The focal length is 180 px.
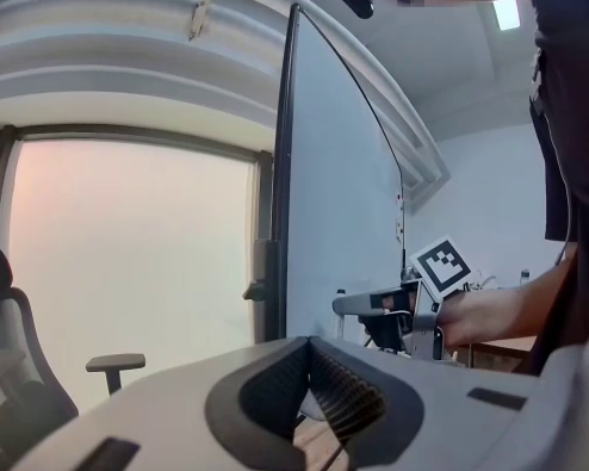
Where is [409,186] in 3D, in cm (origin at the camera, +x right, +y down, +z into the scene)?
(147.5, -65.8, 205.9)

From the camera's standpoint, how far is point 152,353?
77.1 cm

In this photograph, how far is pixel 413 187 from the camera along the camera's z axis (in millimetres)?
2024

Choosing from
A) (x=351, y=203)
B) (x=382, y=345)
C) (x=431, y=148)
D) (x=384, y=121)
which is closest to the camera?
(x=382, y=345)

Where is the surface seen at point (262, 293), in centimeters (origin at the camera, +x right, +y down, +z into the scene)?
(-3.6, 6.5, 19.2)

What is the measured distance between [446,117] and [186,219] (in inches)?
116.93

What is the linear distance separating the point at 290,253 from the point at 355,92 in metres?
0.596

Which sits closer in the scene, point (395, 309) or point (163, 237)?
point (395, 309)

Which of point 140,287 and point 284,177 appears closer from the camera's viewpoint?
point 284,177

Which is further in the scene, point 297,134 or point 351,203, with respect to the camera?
point 351,203

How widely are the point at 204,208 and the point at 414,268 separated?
3.757ft

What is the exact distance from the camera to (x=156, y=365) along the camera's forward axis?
0.770m

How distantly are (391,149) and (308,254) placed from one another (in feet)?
3.274

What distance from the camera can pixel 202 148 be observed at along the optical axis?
104.4cm

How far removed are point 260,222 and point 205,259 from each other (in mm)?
451

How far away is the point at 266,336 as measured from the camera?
19.3 cm

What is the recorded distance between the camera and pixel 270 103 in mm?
942

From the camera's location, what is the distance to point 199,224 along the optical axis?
1047 mm

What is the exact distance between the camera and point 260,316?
197 millimetres

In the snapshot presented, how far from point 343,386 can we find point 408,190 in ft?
8.429

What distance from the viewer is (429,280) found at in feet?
0.579

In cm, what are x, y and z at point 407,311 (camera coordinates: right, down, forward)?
(14.3, 9.6, 19.3)

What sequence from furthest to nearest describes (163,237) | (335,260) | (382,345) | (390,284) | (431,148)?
(431,148), (163,237), (390,284), (335,260), (382,345)
